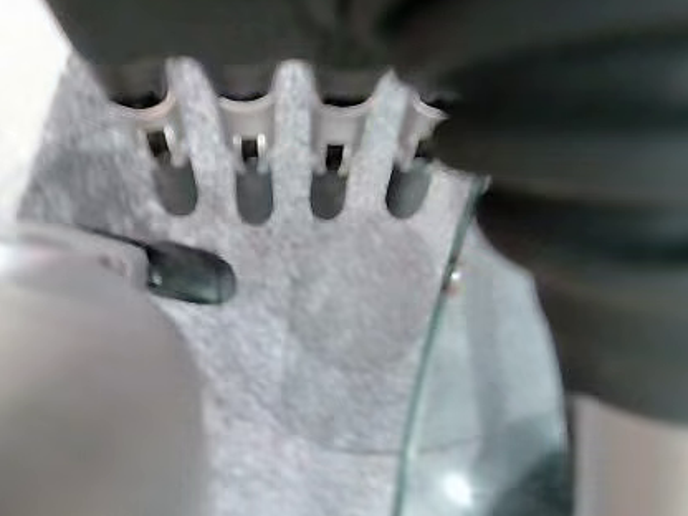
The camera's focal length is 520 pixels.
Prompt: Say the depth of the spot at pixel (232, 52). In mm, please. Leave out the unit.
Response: 71

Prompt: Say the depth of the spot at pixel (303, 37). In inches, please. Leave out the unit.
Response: 2.6

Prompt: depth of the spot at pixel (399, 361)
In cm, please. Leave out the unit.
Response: 71.3

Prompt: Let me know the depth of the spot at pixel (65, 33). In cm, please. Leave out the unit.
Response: 7.1

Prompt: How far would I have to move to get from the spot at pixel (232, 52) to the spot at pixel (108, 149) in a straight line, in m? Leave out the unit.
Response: 0.618

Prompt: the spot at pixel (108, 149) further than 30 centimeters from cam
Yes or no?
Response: yes

